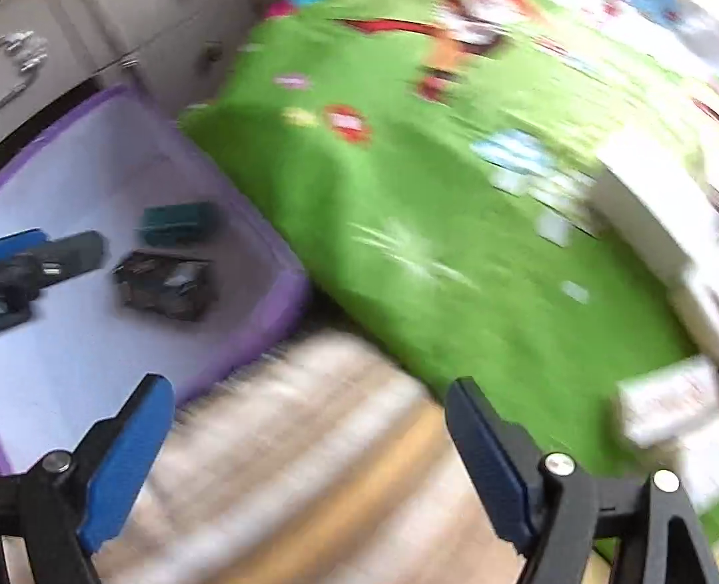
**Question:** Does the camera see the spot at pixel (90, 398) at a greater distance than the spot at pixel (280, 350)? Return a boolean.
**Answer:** true

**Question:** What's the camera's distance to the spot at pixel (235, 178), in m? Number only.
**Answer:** 0.243

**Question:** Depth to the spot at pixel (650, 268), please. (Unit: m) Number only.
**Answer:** 0.210

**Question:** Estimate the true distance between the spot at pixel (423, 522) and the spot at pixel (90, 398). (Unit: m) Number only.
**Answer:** 0.298

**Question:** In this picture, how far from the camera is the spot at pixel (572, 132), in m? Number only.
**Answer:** 0.257

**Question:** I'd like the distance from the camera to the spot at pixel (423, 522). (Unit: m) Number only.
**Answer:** 0.125

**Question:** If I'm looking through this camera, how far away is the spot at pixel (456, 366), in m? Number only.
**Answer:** 0.192

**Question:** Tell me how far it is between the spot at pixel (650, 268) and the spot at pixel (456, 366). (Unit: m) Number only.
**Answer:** 0.146

